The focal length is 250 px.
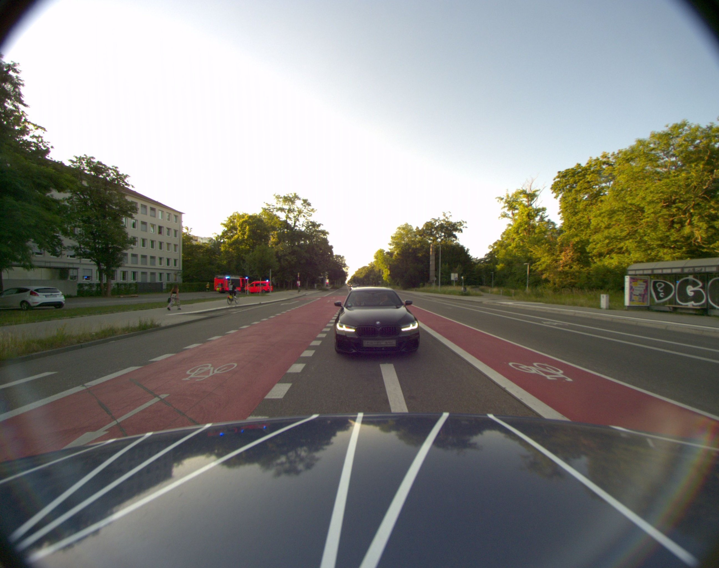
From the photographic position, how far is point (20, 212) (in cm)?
1325

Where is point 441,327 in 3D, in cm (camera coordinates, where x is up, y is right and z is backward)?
(-156, 307, -968)

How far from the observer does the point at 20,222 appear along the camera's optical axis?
42.3 feet

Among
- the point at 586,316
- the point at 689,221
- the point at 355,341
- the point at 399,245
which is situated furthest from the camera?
the point at 399,245

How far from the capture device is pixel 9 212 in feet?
46.2

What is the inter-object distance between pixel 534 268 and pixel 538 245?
14.9 ft

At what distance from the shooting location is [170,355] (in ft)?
21.0

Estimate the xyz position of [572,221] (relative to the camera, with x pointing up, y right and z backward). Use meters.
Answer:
(9.78, 31.79, -38.00)

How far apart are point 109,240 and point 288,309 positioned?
27319 millimetres

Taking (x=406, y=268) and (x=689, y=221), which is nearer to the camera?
(x=689, y=221)

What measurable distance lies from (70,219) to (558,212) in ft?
201

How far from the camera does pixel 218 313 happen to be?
1599 centimetres

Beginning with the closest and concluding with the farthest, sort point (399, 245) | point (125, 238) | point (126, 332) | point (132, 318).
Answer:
1. point (126, 332)
2. point (132, 318)
3. point (125, 238)
4. point (399, 245)

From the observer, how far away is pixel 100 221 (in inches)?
1139

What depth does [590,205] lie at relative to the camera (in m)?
39.2

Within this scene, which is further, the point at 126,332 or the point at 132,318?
the point at 132,318

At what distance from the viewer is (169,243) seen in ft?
177

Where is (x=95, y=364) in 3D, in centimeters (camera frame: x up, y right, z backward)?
(-177, -609, -580)

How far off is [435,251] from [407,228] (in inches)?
514

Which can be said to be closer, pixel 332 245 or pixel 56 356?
pixel 56 356

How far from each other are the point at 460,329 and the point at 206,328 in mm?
10004

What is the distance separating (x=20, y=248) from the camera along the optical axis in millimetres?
14385

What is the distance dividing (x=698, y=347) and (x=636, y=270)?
1112 centimetres
